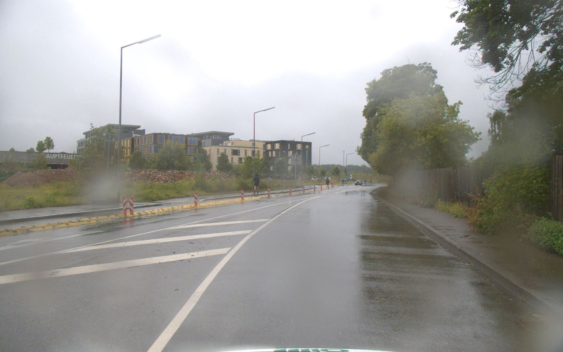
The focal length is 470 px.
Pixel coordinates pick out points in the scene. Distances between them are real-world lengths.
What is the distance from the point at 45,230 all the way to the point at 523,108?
26.2 meters

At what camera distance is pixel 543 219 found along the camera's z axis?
35.8 ft

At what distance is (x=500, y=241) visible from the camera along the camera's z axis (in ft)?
36.6

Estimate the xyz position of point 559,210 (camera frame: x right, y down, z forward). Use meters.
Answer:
(6.68, 0.88, 11.57)

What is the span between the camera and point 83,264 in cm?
782

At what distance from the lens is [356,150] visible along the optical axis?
168ft

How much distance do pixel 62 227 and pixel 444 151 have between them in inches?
1351

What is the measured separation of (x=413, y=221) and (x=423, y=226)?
1749 millimetres

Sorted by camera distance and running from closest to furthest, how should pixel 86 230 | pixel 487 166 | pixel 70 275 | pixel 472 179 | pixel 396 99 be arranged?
pixel 70 275 < pixel 487 166 < pixel 86 230 < pixel 472 179 < pixel 396 99

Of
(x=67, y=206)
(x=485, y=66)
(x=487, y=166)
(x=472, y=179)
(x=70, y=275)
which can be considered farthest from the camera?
(x=485, y=66)

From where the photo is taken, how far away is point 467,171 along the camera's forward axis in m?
19.9

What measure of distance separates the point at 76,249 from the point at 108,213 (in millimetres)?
9201

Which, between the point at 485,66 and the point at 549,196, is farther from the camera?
the point at 485,66

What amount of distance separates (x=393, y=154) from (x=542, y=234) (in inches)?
1162

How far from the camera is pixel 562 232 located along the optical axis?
964 centimetres

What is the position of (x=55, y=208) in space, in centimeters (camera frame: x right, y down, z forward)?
(-1015, 149, 2086)

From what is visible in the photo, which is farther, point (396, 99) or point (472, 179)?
point (396, 99)

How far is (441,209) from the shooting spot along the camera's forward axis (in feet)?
73.3

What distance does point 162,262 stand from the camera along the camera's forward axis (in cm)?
827

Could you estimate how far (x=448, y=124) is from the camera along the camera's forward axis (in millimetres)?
38063

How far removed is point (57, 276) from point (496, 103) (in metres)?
24.6

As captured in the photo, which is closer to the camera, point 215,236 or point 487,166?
point 215,236

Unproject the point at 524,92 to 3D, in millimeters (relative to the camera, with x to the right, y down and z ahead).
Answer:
(14059, -4528, 27954)
